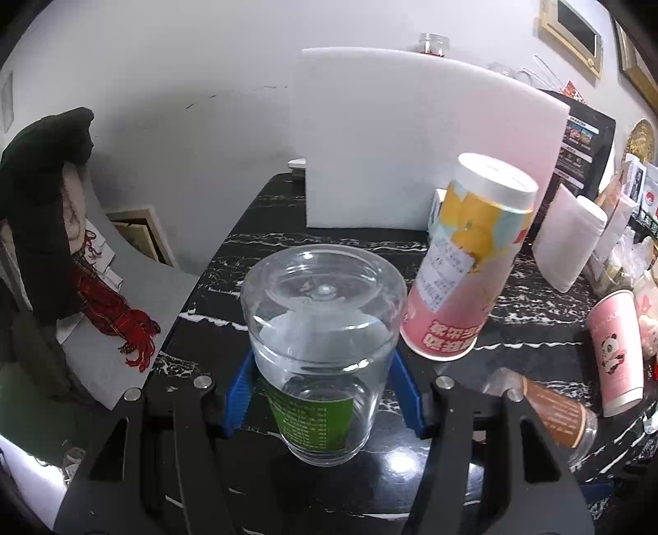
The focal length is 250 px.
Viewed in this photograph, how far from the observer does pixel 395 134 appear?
275mm

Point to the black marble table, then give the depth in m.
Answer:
(394, 465), 0.139 m

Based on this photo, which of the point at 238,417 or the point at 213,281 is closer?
the point at 238,417

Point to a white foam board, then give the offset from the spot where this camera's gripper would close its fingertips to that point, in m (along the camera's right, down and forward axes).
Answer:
(411, 144), offset (0.109, -0.184, 0.148)

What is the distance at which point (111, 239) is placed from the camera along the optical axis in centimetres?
56.9

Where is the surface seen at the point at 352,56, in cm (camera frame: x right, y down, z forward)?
(3.1, -23.0, 21.2)

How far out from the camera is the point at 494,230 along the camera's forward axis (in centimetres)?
12.6

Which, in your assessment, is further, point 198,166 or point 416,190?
point 198,166

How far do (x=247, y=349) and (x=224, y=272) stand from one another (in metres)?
0.226

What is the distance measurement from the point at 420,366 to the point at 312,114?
294 millimetres

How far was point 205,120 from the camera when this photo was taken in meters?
0.484

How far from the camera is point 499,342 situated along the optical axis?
0.213 m

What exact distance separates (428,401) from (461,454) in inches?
1.04

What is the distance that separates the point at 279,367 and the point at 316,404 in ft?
0.065

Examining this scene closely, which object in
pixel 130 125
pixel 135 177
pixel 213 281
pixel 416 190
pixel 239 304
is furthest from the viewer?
pixel 135 177

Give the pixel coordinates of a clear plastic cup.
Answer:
(323, 329)

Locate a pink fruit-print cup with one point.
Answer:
(464, 263)

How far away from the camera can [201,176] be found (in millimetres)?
585

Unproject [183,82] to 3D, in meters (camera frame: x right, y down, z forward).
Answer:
(-0.338, -0.431, 0.419)

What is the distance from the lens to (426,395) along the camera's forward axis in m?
0.071

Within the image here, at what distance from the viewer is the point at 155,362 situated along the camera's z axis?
202mm
